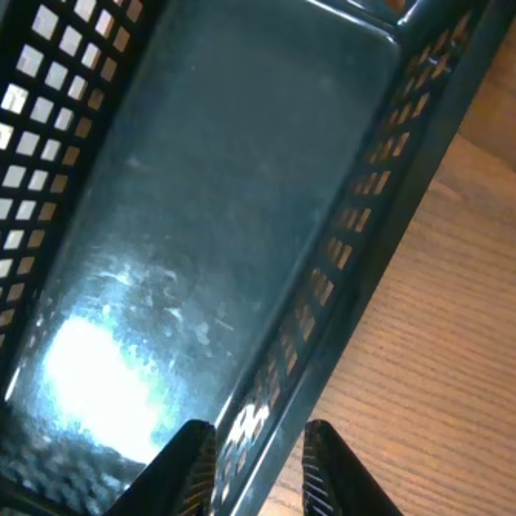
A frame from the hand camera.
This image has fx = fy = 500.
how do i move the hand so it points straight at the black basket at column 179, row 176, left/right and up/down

35 millimetres left and 19 millimetres up in the end effector's frame.

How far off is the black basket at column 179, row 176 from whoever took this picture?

It's roughly 221 millimetres from the lens.

